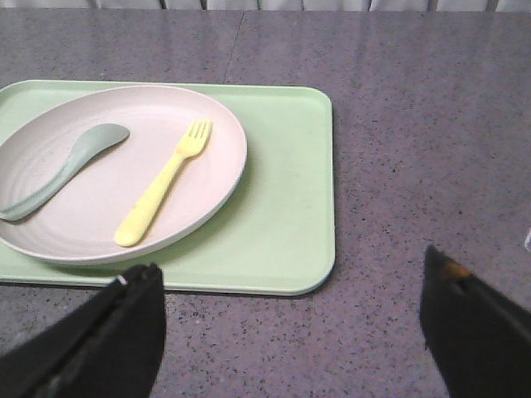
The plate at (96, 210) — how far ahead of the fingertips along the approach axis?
About 24.8 centimetres
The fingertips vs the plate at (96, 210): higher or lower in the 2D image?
Lower
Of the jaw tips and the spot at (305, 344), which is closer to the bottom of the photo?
The spot at (305, 344)
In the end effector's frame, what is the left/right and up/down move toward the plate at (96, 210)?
Left by 16.4 centimetres, then down by 9.5 centimetres
